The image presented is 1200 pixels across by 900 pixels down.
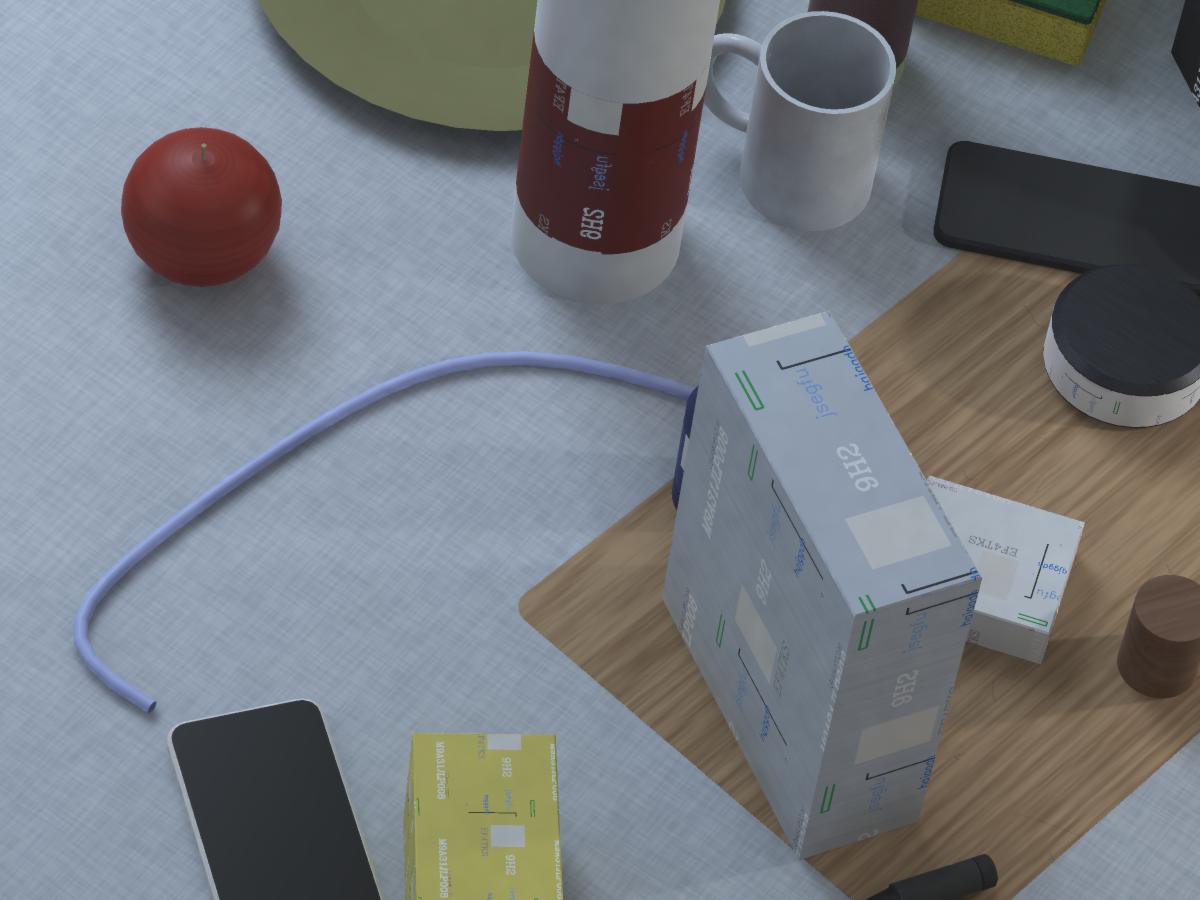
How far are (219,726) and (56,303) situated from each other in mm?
273

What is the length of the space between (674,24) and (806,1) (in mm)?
313

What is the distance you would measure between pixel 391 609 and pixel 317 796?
0.120m

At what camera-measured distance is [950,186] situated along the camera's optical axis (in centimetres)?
251.0

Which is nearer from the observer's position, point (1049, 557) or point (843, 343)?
point (843, 343)

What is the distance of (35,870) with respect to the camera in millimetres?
2217

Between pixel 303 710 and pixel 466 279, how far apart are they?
0.286 m

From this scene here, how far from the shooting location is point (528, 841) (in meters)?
2.163

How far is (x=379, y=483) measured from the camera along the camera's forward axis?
237.0 centimetres

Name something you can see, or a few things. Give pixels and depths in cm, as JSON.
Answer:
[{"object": "mug", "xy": [810, 117], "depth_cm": 242.5}, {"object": "can", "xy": [1126, 346], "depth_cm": 242.0}]

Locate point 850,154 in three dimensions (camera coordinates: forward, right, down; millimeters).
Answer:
(2451, 128, -151)

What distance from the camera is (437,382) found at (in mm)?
2411

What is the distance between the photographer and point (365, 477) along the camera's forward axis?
237.1 cm

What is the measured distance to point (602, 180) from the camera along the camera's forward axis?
2375mm

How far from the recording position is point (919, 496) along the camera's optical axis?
7.030 ft

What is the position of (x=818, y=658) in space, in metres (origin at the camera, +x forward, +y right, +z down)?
(2.157, 0.098, 0.094)

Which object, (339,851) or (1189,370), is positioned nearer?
(339,851)

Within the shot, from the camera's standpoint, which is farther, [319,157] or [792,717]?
[319,157]
